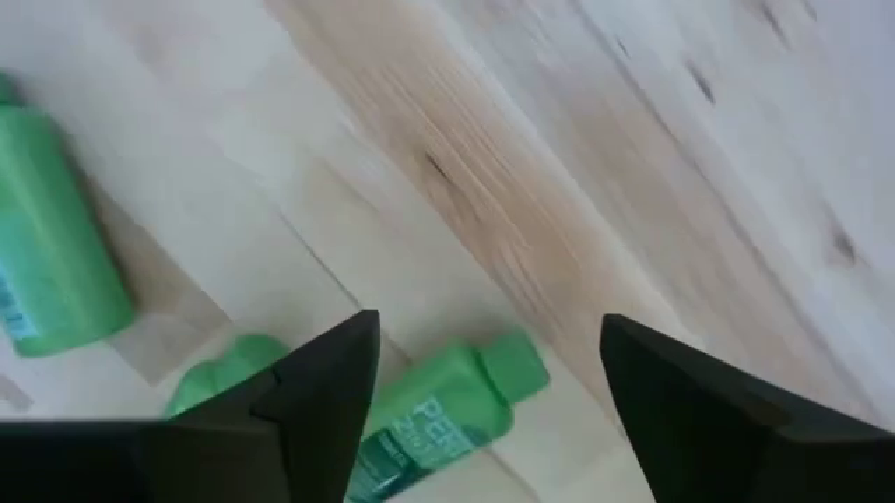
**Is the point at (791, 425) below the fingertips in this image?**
Yes.

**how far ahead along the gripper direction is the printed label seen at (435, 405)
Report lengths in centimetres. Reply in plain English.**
2.6 cm more.

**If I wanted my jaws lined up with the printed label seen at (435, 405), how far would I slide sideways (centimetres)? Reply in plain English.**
1.5 cm to the left to line up with the printed label seen at (435, 405).

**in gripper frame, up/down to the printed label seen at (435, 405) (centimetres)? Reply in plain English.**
About 4.3 cm down.

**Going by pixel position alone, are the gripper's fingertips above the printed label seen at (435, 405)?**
Yes.

